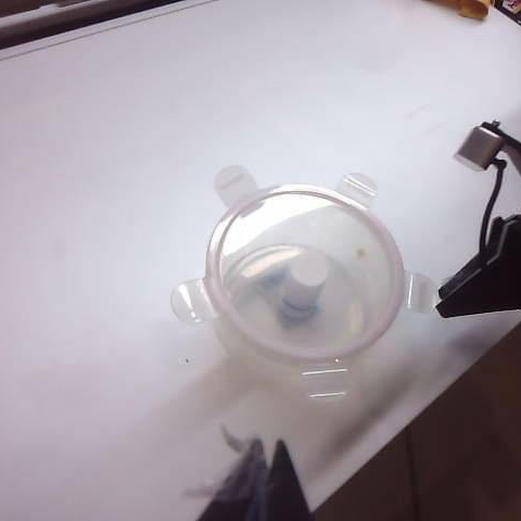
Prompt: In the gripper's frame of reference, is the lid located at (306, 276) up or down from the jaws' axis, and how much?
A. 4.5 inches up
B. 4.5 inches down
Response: B. 4.5 inches down

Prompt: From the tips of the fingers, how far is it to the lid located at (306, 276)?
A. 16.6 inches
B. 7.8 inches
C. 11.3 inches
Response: C. 11.3 inches

